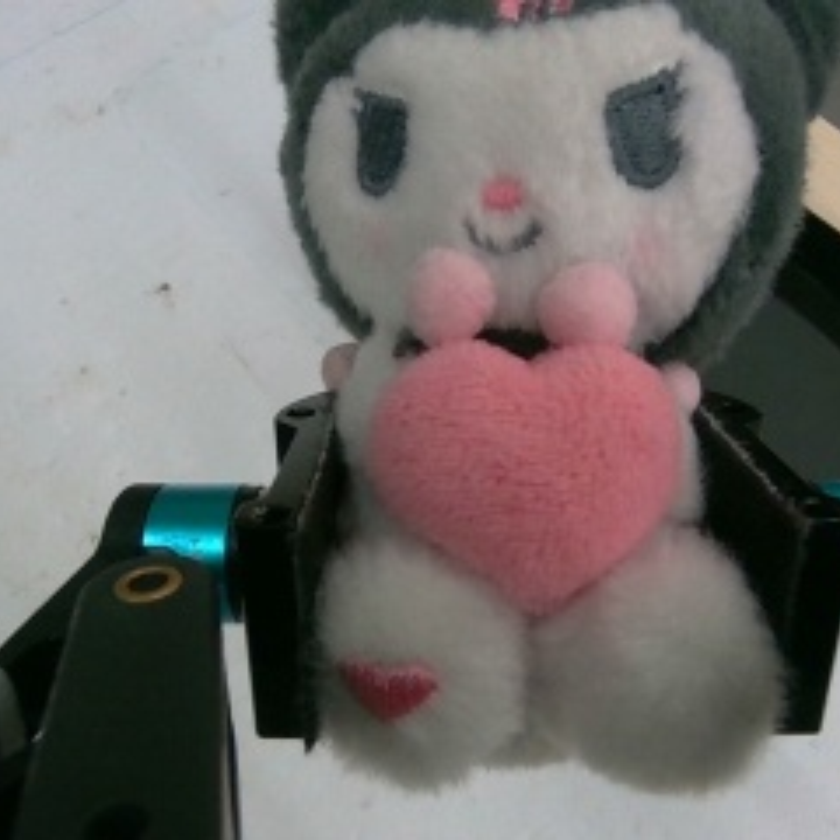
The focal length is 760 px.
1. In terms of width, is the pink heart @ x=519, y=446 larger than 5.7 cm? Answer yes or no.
No
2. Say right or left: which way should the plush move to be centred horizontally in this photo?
Left
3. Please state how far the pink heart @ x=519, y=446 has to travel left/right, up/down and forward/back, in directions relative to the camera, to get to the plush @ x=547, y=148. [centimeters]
0.3 cm to the right / 3.0 cm up / 0.2 cm forward
